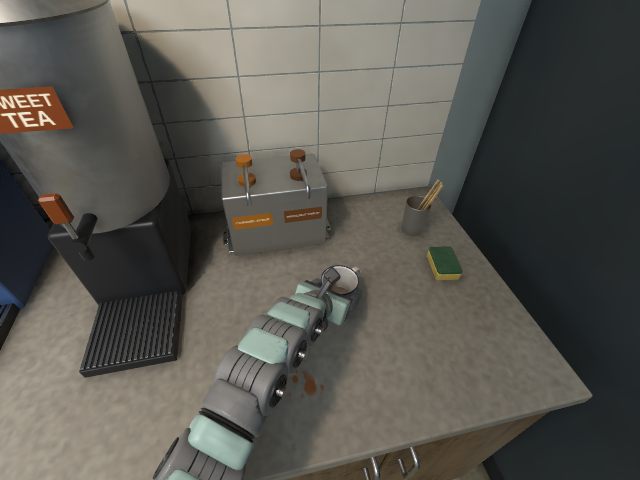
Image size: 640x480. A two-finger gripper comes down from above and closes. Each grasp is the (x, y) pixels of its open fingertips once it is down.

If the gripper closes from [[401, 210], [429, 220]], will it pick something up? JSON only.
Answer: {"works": true}

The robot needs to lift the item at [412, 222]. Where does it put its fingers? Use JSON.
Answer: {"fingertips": [[399, 212], [430, 221]]}

